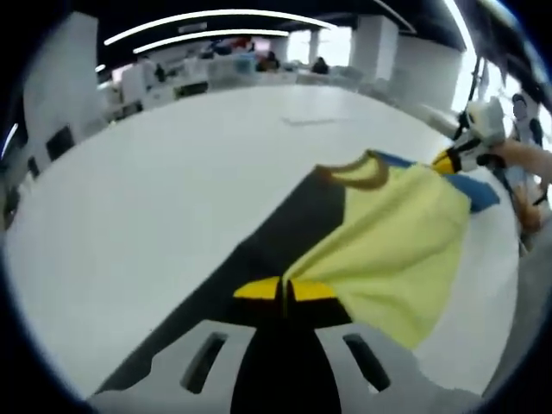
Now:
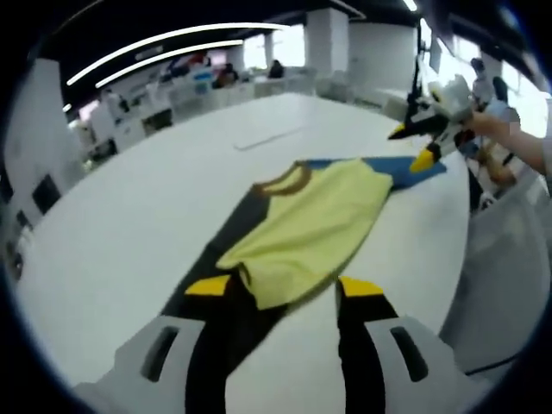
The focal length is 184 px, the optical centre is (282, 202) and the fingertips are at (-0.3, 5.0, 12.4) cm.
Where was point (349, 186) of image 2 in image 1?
[436, 199]
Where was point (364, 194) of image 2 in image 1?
[452, 212]
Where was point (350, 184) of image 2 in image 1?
[436, 196]
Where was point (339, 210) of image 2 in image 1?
[430, 226]
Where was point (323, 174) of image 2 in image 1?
[404, 175]
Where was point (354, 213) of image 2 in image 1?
[446, 234]
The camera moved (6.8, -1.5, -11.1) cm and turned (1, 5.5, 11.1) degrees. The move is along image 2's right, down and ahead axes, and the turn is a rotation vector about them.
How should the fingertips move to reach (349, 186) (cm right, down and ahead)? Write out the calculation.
Match in image 1: (436, 199)
Lens distortion: too large to triangulate
Depth by eye ≈ 33.3 cm
Right of the camera ≈ 12.8 cm
Down from the camera ≈ -3.0 cm
Offset = (right, down, depth) - fingertips = (12.8, -3.0, 33.3) - (-0.3, 5.0, 12.4) = (13.1, -8.0, 20.9) cm
Between the fingers? no
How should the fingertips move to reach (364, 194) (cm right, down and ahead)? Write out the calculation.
Match in image 1: (452, 212)
Lens distortion: too large to triangulate
Depth by eye ≈ 31.1 cm
Right of the camera ≈ 14.9 cm
Down from the camera ≈ -1.5 cm
Offset = (right, down, depth) - fingertips = (14.9, -1.5, 31.1) - (-0.3, 5.0, 12.4) = (15.2, -6.5, 18.7) cm
Between the fingers? no
